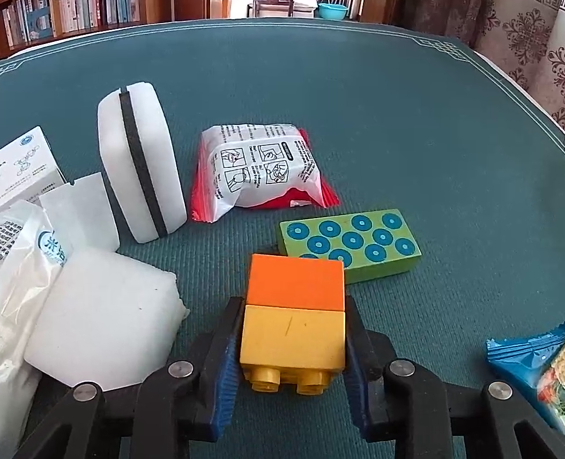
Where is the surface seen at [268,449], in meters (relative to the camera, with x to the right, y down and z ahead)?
(-0.006, 0.078, 0.099)

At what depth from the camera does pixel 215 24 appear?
13.90 inches

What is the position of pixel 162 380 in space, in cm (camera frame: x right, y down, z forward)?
(-3.1, 3.9, 7.5)

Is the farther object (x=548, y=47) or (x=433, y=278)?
(x=548, y=47)

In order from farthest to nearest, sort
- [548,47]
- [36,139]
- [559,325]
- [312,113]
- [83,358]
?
[548,47]
[312,113]
[36,139]
[559,325]
[83,358]

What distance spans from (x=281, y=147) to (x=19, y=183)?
0.150m

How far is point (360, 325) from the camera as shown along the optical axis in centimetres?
9.9

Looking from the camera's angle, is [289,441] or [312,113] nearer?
[289,441]

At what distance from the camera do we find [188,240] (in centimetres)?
15.4

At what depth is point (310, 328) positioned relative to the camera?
9.7 cm

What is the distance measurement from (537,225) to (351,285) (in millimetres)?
150

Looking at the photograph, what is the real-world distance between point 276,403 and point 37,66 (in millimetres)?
439

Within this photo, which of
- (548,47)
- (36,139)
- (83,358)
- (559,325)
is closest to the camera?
(83,358)

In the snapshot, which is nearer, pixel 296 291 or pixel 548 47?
pixel 296 291

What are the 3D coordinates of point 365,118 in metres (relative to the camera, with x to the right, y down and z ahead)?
(0.062, -0.083, 0.233)

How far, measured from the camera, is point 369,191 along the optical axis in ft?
0.599

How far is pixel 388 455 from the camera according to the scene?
0.097 metres

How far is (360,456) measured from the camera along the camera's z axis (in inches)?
3.84

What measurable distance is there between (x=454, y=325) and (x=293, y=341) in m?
0.085

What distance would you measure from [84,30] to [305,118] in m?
1.239

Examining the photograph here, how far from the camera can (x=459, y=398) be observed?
68 millimetres

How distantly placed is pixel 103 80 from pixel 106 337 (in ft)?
0.853

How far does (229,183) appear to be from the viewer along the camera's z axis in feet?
0.476
